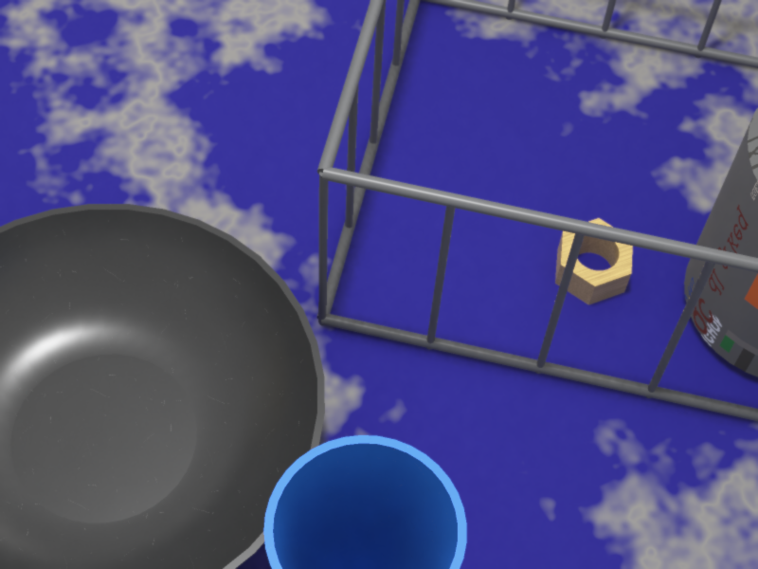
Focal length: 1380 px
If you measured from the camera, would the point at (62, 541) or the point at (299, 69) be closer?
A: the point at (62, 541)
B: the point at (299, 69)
A
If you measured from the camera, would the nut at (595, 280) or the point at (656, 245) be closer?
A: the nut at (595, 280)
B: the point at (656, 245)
B
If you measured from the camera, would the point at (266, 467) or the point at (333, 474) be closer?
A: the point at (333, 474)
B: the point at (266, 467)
A
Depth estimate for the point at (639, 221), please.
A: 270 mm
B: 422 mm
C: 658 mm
C
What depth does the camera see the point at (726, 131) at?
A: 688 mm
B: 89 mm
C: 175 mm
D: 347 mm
A
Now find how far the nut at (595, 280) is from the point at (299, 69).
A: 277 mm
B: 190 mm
B
